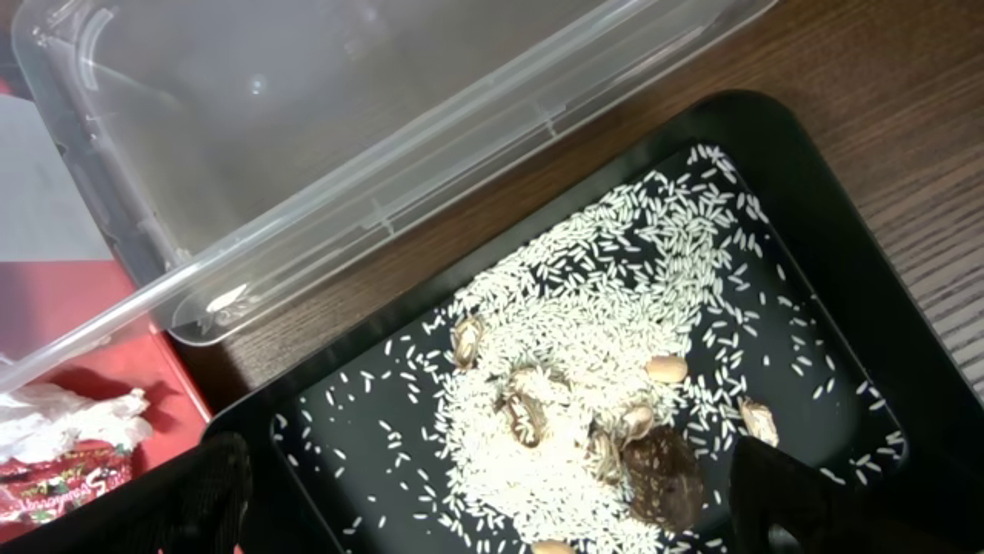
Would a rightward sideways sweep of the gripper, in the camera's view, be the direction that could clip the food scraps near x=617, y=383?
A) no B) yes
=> B)
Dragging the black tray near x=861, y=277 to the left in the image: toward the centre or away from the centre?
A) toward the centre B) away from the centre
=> A)
